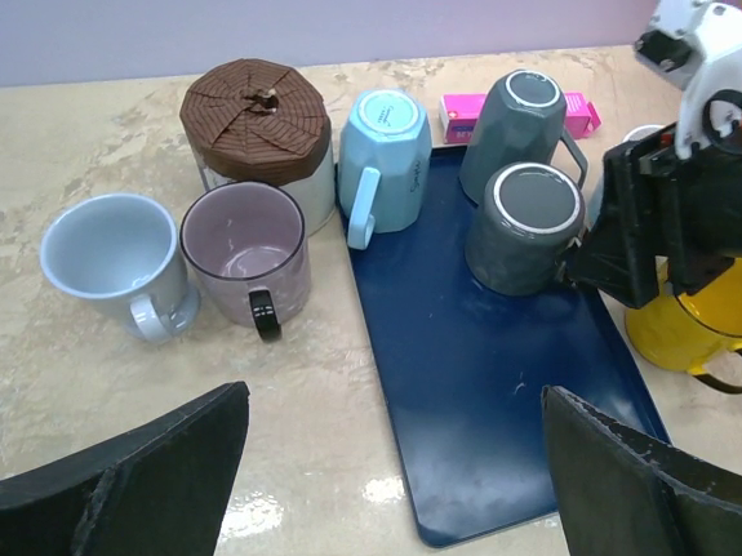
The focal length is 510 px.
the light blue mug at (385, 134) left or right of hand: left
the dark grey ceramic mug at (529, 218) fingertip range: 28.0 cm
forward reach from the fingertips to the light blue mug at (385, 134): 28.0 cm
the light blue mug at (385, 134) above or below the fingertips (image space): above
